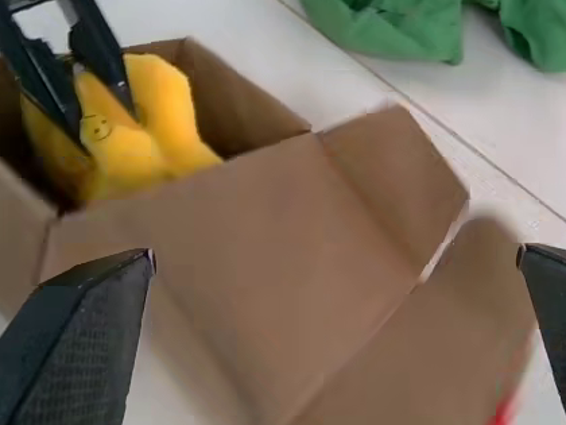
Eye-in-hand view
Q1. Find out if the point at (444, 173) is farther than 21 in from the camera
Answer in JSON.
A1. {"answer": false}

Q2. How far away from the viewer does the point at (522, 35) sit? (in inches) No need to be exact. Answer in JSON.
A2. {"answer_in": 18}

Q3. Check whether the point at (479, 128) lies at a greater depth than the point at (431, 300). Answer in JSON.
A3. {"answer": true}

Q4. Quick one: depth of the point at (104, 269)? (in inches) No need to be exact. Answer in JSON.
A4. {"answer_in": 3}

